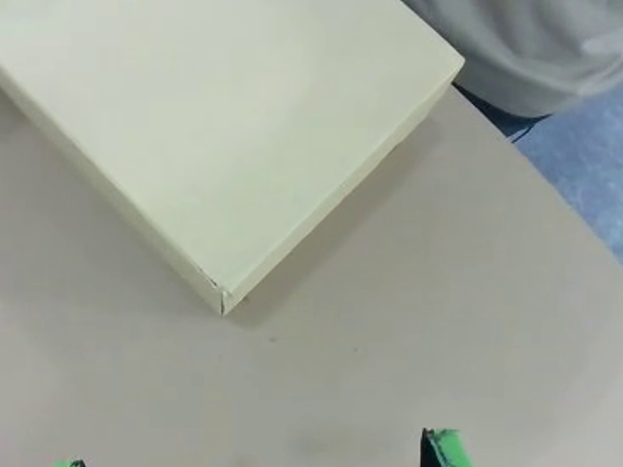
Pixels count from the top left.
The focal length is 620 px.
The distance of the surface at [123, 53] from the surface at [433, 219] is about 10 inches.
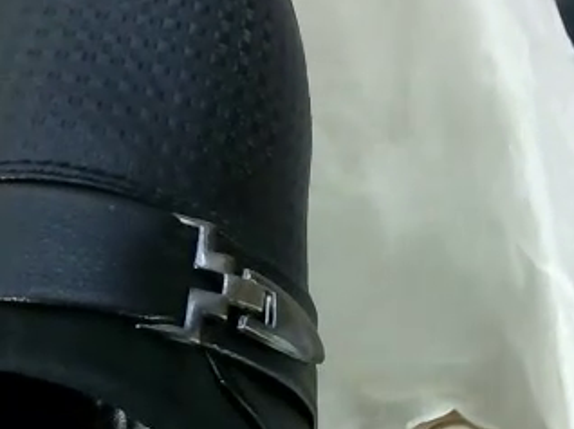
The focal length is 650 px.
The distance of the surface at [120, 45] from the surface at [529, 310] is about 6 inches.
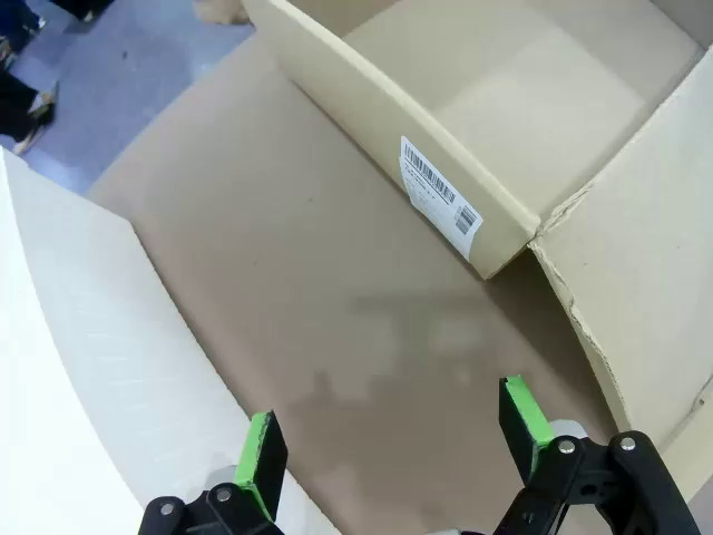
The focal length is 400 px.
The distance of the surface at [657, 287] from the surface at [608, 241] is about 2 inches.
